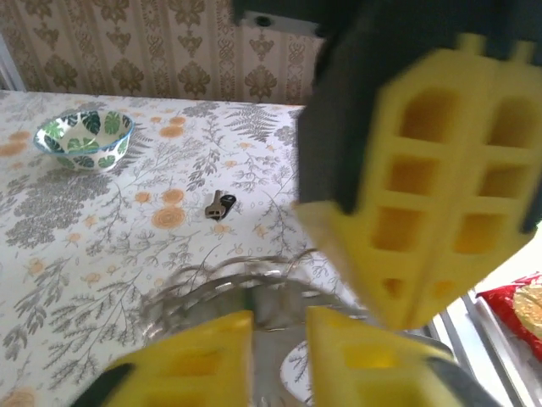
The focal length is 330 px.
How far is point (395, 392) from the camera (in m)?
0.061
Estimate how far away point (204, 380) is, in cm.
6.0
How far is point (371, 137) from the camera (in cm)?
6.2
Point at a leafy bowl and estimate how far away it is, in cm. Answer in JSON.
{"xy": [82, 140], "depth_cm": 48.7}
